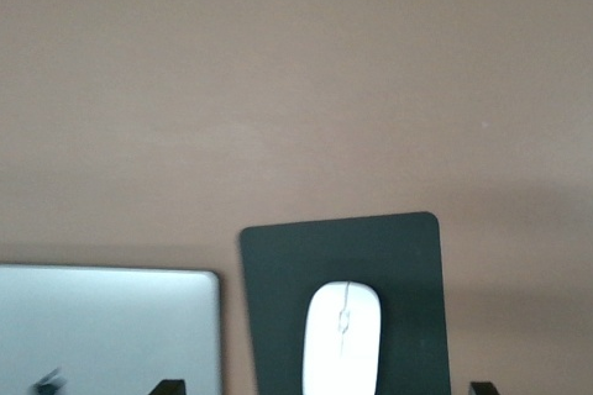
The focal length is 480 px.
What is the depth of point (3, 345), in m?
0.403
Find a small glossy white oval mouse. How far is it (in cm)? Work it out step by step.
Location: (344, 314)
Edges: (303, 348), (379, 353)
Size in the image = √((379 − 303)² + (353 − 348)²) = 76 px
Real size ≈ 5.8 cm
Depth = focal length × real size / size in the image = 480 × 5.8 / 76 = 36.6 cm
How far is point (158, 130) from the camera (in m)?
0.387
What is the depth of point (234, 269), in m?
0.395
